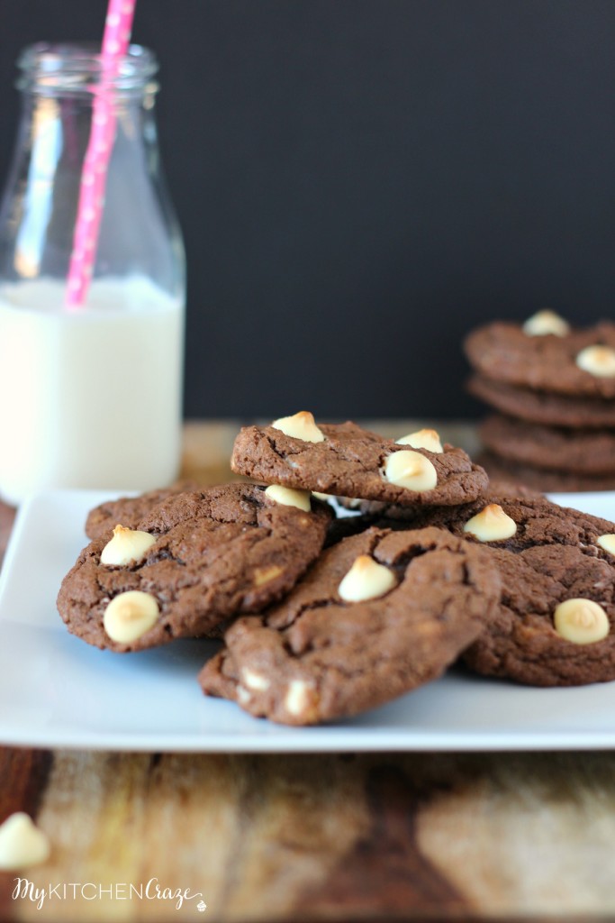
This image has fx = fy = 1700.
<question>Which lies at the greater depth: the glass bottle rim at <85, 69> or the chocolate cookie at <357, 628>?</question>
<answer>the glass bottle rim</answer>
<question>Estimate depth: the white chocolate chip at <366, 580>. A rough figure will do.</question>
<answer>37 centimetres</answer>
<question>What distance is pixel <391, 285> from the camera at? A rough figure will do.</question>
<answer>66 centimetres</answer>
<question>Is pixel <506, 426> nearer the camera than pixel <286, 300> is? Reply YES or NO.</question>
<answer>YES</answer>
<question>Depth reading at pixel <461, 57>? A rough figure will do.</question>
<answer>62 centimetres</answer>
